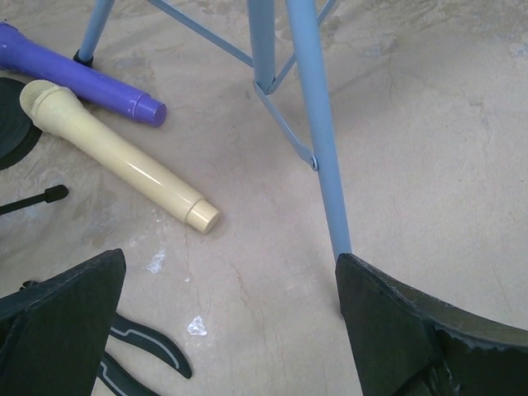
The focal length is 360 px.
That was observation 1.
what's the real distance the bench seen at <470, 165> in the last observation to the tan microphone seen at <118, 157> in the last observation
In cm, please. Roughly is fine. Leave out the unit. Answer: 33
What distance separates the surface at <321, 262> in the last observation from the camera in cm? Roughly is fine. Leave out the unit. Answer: 32
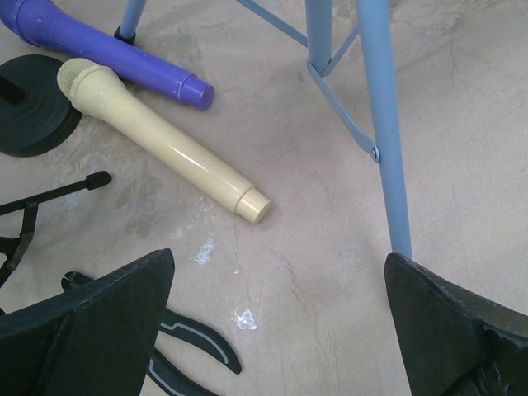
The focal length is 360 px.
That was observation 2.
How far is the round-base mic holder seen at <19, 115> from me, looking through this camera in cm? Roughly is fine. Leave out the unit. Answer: 37
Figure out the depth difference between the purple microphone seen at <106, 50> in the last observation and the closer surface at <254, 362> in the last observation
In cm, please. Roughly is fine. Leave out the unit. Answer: 6
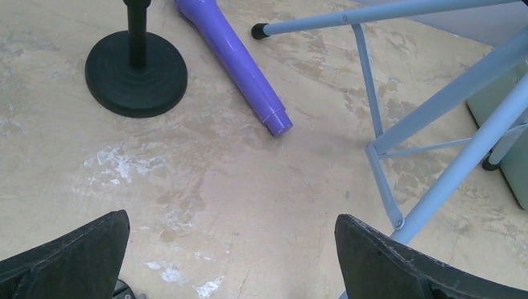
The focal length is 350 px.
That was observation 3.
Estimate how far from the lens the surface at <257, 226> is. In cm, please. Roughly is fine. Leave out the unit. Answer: 36
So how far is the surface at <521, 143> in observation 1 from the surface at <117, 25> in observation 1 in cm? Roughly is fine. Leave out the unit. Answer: 45
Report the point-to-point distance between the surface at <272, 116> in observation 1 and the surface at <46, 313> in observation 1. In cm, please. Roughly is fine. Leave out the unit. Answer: 31
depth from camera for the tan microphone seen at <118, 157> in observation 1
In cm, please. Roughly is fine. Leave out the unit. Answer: 33
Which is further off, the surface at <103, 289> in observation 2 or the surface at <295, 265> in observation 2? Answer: surface at <295, 265> in observation 2
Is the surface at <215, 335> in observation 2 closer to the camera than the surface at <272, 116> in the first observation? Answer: Yep
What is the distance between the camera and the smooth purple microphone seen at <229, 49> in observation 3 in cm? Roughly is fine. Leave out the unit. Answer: 41
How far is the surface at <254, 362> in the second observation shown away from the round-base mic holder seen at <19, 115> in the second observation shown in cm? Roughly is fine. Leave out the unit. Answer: 33
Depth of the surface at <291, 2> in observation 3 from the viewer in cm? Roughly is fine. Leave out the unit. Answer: 52
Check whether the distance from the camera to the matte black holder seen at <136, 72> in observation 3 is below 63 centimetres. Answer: Yep
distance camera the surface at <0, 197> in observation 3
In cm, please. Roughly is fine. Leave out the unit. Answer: 30
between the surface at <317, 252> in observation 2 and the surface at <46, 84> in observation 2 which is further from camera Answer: surface at <46, 84> in observation 2
